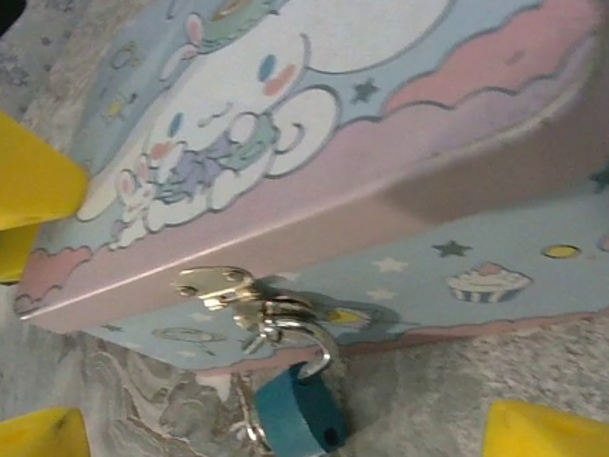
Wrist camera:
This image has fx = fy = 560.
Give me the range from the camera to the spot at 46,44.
Approximately 69 cm.

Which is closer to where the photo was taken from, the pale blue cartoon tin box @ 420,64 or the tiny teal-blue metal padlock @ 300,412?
The pale blue cartoon tin box.

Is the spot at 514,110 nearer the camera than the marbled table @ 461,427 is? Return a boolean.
True

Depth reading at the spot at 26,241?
Approximately 23 cm.

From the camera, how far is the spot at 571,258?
Approximately 11 cm.

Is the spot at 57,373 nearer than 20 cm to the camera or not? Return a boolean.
False

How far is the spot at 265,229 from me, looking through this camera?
Approximately 10 cm.

